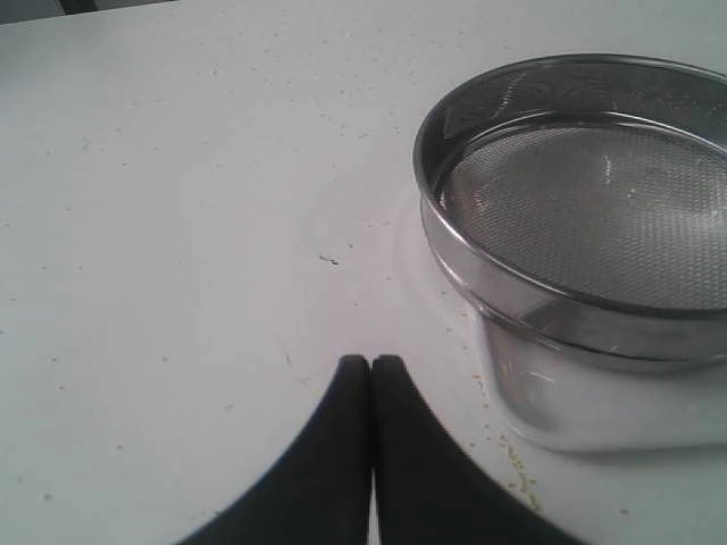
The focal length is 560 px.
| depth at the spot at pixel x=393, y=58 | 50.7cm |
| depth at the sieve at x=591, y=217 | 31.7cm |
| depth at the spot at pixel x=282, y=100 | 47.2cm |
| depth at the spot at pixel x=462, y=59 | 48.9cm |
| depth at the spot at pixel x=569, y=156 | 35.2cm |
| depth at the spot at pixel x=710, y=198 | 31.5cm |
